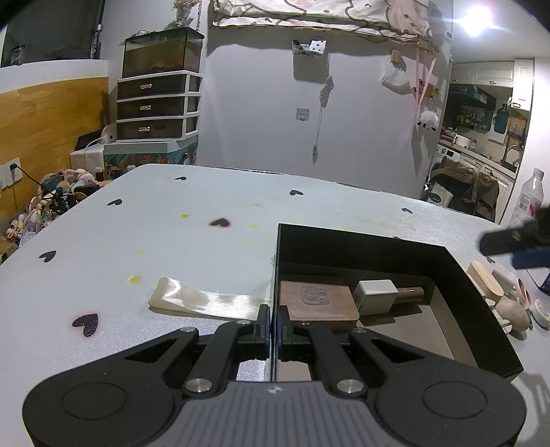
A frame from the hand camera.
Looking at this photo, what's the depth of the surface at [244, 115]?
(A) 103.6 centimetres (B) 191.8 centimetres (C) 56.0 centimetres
(A)
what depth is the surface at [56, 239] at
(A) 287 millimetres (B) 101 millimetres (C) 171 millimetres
(A)
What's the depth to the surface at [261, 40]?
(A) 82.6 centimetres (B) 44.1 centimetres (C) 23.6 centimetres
(A)
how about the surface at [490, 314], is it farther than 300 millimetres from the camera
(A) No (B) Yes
(A)
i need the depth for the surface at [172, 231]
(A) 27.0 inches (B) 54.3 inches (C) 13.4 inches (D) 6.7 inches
(C)
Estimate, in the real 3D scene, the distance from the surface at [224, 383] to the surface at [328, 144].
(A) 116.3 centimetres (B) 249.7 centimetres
(A)
